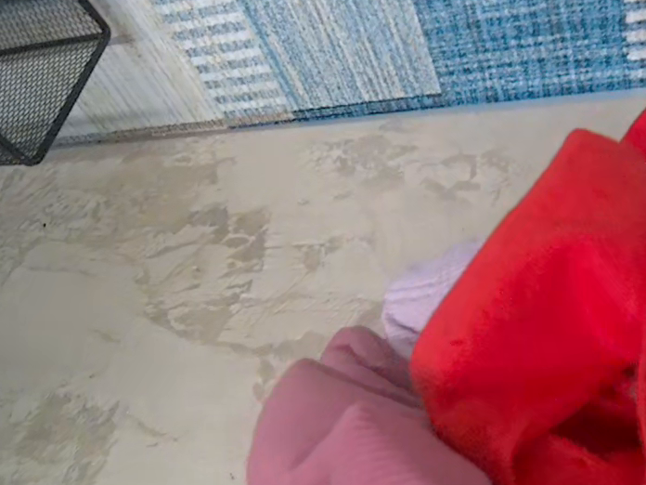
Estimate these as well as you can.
Compute the depth of point x=54, y=461 in camera coordinates. Give it in cm.
Answer:
42.4cm.
How far off is point x=509, y=159 from whoever took this picture? Give it in cm.
Answer:
40.1cm.
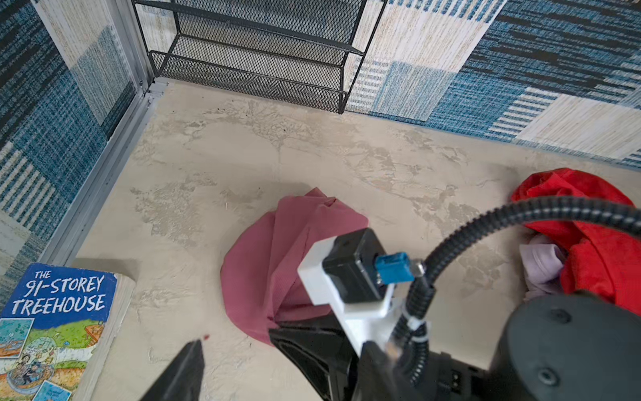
Compute the depth of point x=560, y=176 in camera coordinates. Give it in cm.
Answer:
53.2cm.
How far off is point x=358, y=182 from whoever took this picture? Give it in cm.
Answer:
51.2cm.
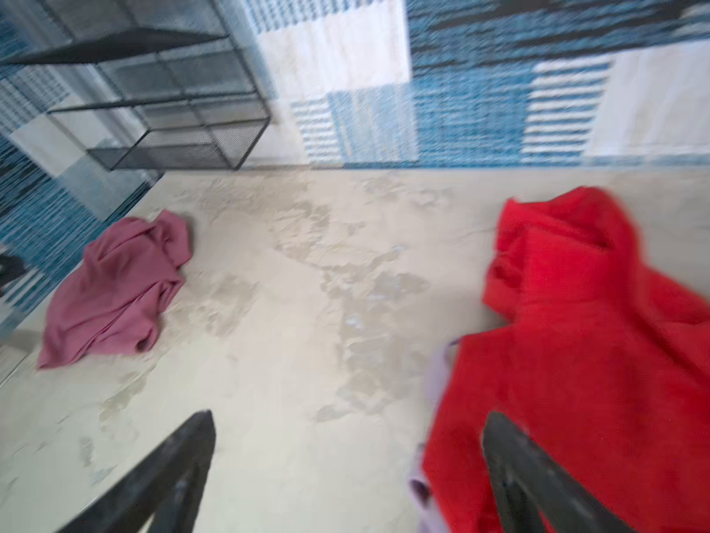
Compute the depth of point x=545, y=59 in camera coordinates. Give it in cm.
Answer:
33.1cm.
How far off is point x=119, y=199 from whoever took this picture? Give it in cm.
Answer:
67.5cm.
